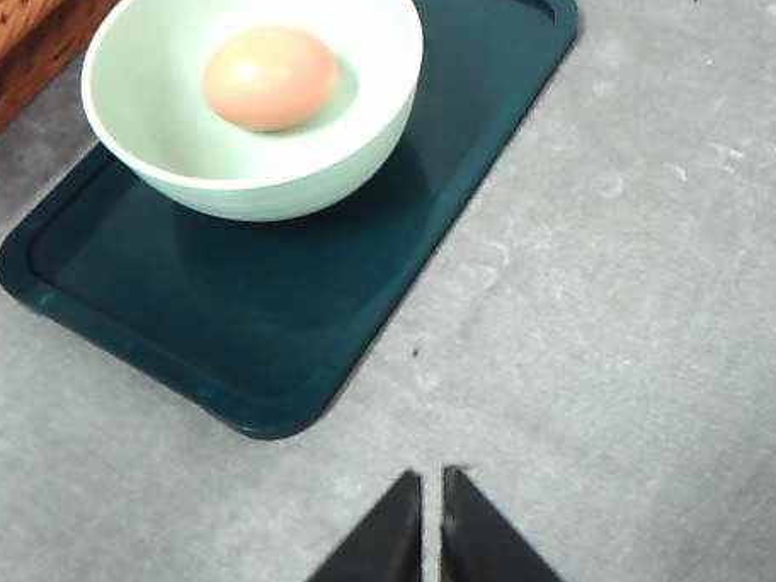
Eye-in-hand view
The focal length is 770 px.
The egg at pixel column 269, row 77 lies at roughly 33cm from the camera.
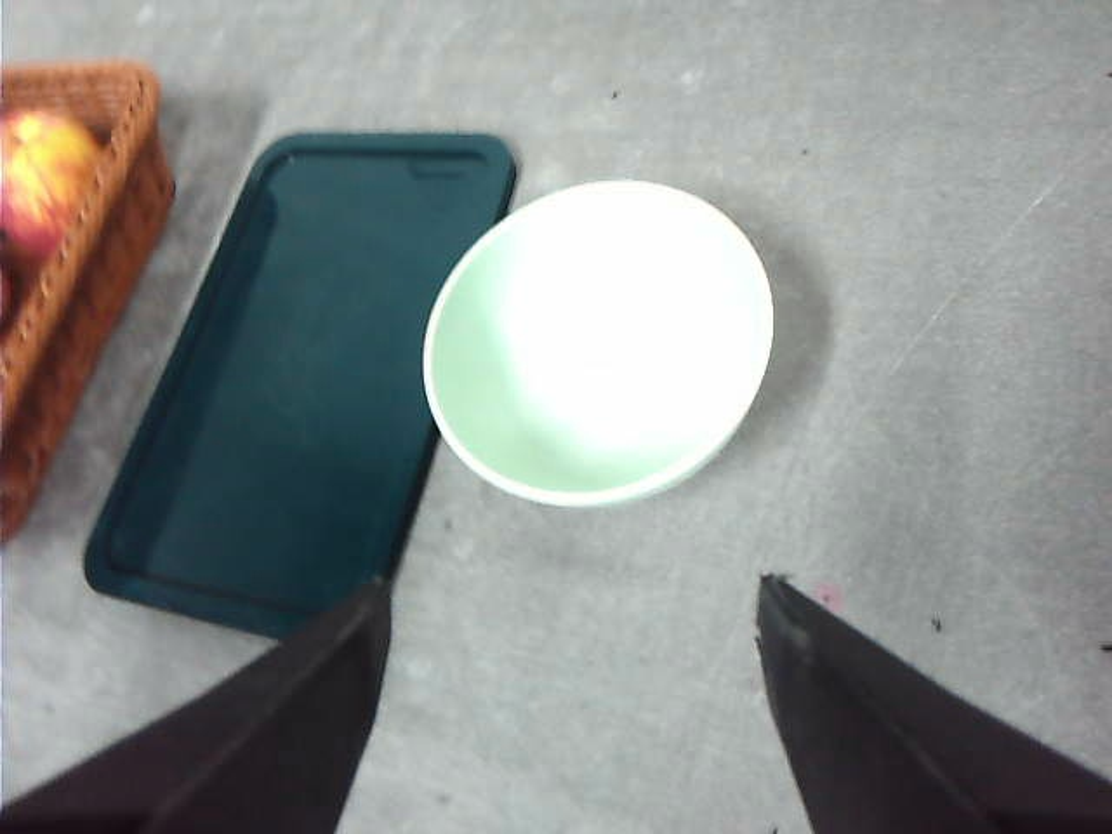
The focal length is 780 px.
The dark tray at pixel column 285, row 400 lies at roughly 39cm from the camera.
